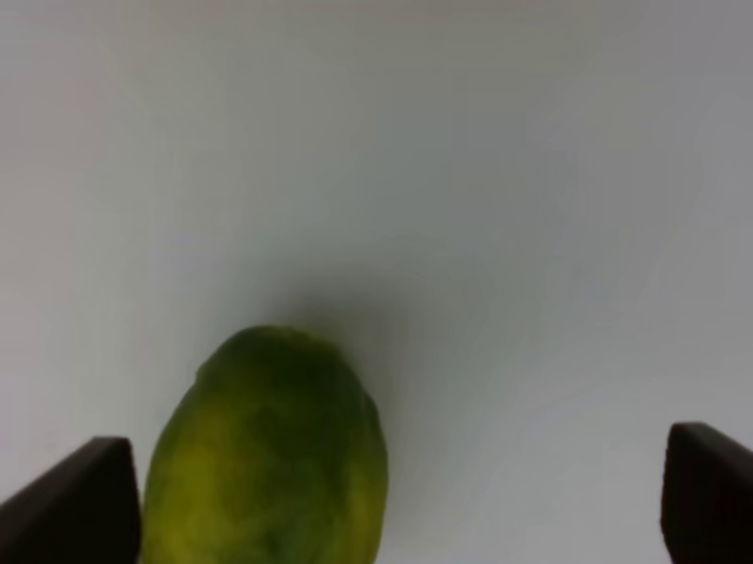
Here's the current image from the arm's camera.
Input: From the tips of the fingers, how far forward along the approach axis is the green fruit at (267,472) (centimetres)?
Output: Roughly 3.7 cm.
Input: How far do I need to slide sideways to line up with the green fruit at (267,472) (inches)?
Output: That's 1.2 in left.
